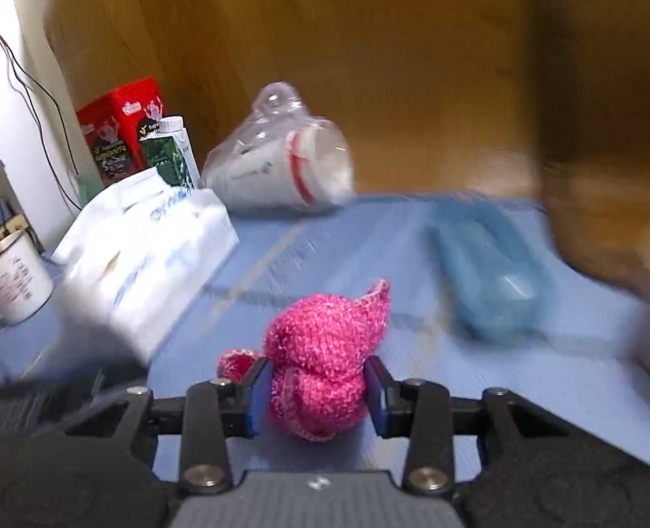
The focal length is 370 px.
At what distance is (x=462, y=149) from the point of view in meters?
0.364

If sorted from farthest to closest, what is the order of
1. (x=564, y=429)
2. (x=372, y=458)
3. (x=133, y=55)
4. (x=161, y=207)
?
(x=133, y=55), (x=161, y=207), (x=372, y=458), (x=564, y=429)

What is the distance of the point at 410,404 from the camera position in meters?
0.094

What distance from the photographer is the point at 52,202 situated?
0.640 m

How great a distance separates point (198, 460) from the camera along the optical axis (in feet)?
0.195

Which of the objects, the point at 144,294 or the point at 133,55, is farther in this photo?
the point at 133,55

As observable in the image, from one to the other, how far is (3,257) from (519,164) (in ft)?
1.827

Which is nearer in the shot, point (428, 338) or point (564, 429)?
point (564, 429)

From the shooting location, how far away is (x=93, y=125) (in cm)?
38.2

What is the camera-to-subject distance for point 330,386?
123 millimetres

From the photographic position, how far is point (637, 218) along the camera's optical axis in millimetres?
233

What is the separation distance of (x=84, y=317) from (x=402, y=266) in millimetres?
227

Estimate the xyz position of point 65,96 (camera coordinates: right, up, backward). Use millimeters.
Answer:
(-477, 316, -531)

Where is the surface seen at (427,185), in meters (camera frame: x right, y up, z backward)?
(0.105, 0.081, -0.374)

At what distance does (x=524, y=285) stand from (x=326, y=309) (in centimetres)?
11.5

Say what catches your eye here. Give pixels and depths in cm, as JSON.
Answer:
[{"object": "blue tablecloth", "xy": [377, 240], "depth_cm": 30.6}, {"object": "pink knitted ball", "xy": [326, 357], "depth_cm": 12.7}]

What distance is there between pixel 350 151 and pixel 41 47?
628 millimetres

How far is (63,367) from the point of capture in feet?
0.822
